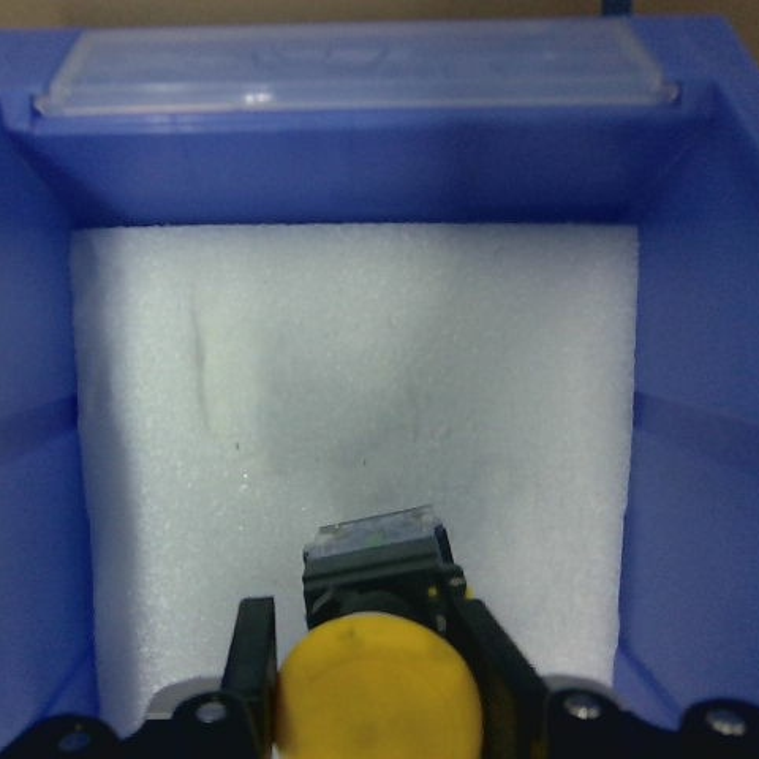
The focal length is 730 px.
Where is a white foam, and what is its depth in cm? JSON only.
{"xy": [286, 380], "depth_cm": 22.5}
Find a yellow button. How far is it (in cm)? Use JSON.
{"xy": [370, 687], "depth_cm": 13.3}
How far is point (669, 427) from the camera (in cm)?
20.2
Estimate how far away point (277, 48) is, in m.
0.19
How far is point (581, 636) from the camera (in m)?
0.23
